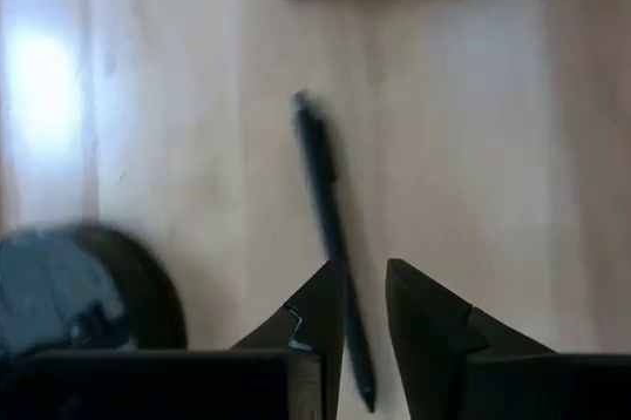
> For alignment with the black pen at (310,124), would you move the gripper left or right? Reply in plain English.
The black pen at (310,124) is positioned to the gripper's left.
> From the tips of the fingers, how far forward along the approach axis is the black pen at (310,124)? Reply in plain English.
For the fingertips to be even with the black pen at (310,124), the arm must advance 7.9 cm.
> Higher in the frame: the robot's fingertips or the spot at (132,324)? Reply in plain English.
The robot's fingertips are higher in the frame.
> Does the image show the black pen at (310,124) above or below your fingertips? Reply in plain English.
In the image, the black pen at (310,124) is above the fingertips.
